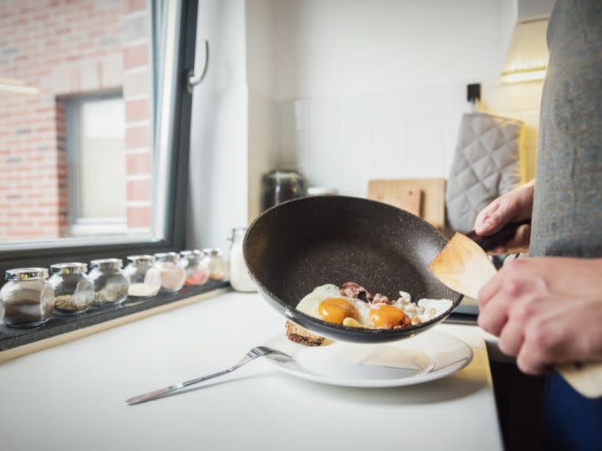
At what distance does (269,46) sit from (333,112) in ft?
1.32

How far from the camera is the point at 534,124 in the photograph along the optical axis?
1502mm

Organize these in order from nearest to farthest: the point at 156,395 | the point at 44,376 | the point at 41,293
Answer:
1. the point at 156,395
2. the point at 44,376
3. the point at 41,293

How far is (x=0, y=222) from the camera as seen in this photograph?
0.97 meters

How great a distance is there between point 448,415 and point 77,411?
45 centimetres

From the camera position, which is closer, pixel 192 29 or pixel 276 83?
pixel 192 29

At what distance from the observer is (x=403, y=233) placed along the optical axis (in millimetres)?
788

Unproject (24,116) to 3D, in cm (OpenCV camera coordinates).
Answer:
(-71, -28, 108)

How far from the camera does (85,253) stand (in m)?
1.11

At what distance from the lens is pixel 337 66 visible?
69.7 inches

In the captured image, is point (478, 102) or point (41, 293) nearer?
point (41, 293)

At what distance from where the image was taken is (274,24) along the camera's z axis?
1845 mm

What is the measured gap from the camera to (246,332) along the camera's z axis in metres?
0.87

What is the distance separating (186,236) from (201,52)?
0.71 metres

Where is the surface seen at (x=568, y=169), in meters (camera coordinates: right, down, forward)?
(0.28, -0.06, 0.43)

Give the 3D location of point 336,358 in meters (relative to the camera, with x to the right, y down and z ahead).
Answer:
(0.05, 0.20, 0.63)

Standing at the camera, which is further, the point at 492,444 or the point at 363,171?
the point at 363,171

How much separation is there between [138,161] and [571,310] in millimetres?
1431

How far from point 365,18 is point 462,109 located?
0.56 metres

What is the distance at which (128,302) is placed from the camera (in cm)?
102

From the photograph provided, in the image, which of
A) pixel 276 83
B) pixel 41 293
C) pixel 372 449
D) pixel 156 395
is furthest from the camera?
pixel 276 83

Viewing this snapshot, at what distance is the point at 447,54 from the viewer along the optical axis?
1607mm

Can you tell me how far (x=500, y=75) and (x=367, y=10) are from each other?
599 mm
